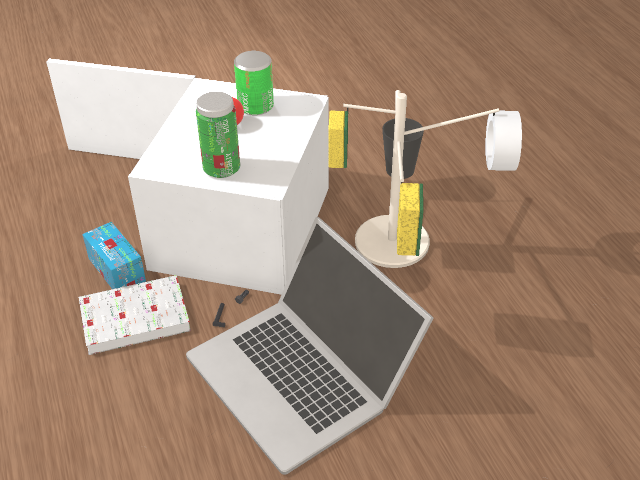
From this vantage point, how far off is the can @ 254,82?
around 5.6 ft
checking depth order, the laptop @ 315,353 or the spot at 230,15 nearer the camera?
the laptop @ 315,353
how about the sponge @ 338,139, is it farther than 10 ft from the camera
nope
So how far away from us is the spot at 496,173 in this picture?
around 6.6 ft
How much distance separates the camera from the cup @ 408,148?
around 6.0 ft
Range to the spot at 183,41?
around 8.1 ft
